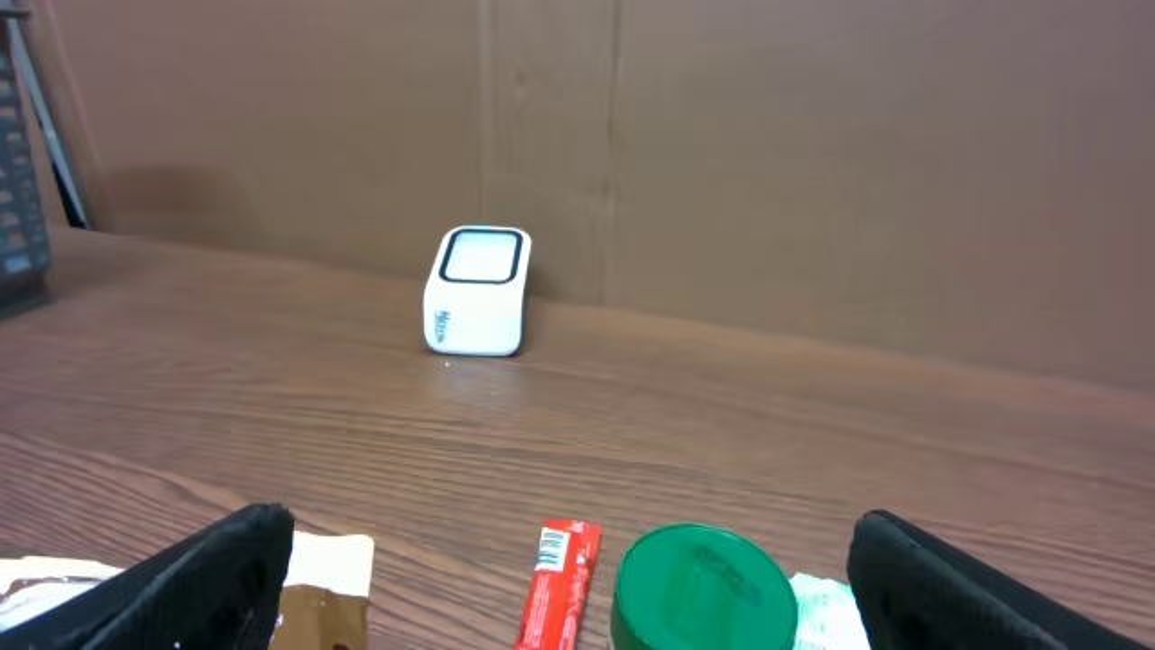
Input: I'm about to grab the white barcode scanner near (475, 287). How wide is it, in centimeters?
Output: 9cm
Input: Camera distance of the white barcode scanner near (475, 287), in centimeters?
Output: 53cm
